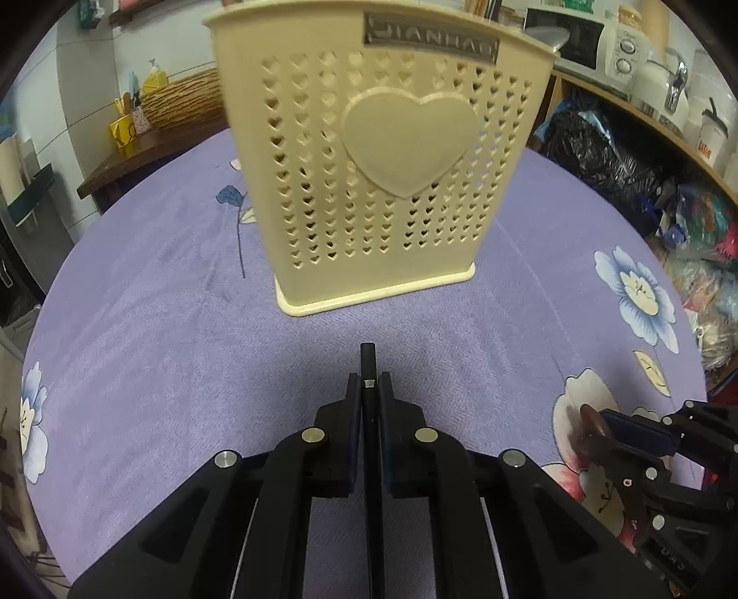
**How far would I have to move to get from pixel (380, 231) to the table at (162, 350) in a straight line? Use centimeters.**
Approximately 14.7 cm.

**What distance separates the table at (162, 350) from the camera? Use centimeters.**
Approximately 13.9 cm.

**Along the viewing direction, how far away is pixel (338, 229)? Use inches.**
Approximately 4.9 in.

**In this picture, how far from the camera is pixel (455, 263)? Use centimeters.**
Approximately 17.0 cm.

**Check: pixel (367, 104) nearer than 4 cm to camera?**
No.

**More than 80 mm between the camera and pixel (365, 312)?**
Yes.

